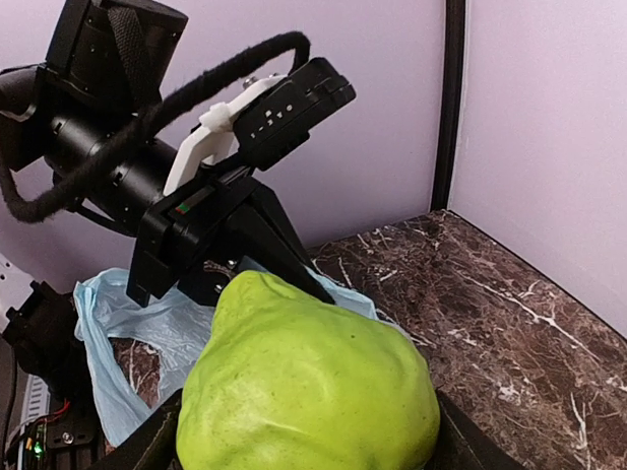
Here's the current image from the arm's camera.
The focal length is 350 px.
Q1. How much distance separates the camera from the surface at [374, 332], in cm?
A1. That's 8.3 cm.

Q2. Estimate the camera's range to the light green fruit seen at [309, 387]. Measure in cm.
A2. About 6.5 cm.

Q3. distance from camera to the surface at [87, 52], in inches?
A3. It's 5.3 in away.

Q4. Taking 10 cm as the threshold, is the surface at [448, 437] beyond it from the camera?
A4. No

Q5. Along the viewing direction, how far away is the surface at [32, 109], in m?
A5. 0.145 m from the camera.

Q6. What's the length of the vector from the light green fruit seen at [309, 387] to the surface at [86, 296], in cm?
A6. My estimate is 15.4 cm.

